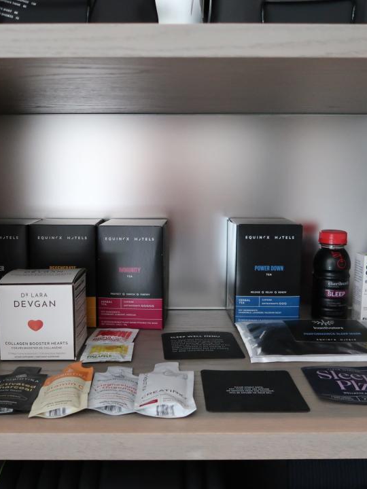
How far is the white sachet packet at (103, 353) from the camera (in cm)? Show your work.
Edge pixels: (82, 353), (133, 352)
Actual size ≈ 8.0 cm
Size in the image = √((133 - 82)² + (353 - 352)²) = 51 px
Focal length ≈ 450 px
Depth = focal length × actual size / size in the image = 450 × 8.0 / 51 = 70.6 cm
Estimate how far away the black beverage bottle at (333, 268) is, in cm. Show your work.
Edge pixels: (332, 229), (329, 319)
Actual size ≈ 16.9 cm
Size in the image = √((332 - 329)² + (319 - 229)²) = 90 px
Depth = focal length × actual size / size in the image = 450 × 16.9 / 90 = 84.5 cm
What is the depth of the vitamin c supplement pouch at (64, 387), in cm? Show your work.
Edge pixels: (28, 417), (93, 367)
Actual size ≈ 10.2 cm
Size in the image = √((93 - 28)² + (417 - 367)²) = 82 px
Depth = focal length × actual size / size in the image = 450 × 10.2 / 82 = 56.0 cm
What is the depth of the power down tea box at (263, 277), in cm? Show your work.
Edge pixels: (263, 218), (263, 320)
Actual size ≈ 18.8 cm
Size in the image = 320 - 218 = 102 px
Depth = focal length × actual size / size in the image = 450 × 18.8 / 102 = 82.9 cm
